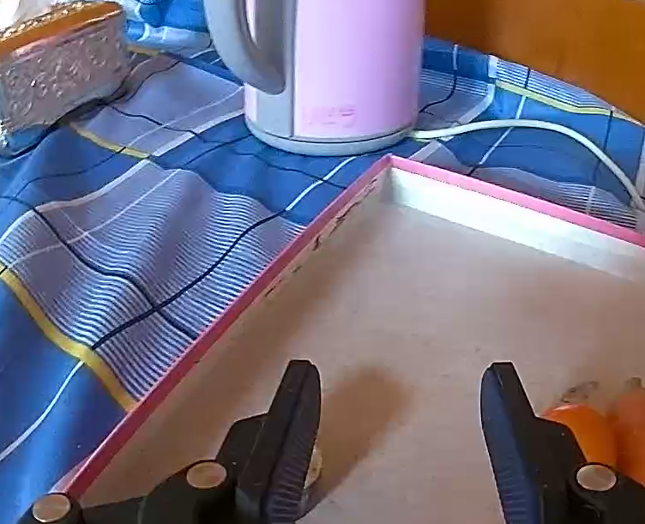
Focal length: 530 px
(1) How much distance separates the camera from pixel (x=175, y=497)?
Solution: ~7 cm
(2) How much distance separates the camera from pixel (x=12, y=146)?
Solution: ~39 cm
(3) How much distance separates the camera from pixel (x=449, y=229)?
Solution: ~31 cm
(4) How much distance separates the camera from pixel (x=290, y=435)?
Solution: ~9 cm
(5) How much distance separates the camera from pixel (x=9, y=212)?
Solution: ~31 cm
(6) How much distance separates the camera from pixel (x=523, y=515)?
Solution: ~7 cm
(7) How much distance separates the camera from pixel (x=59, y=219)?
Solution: ~30 cm
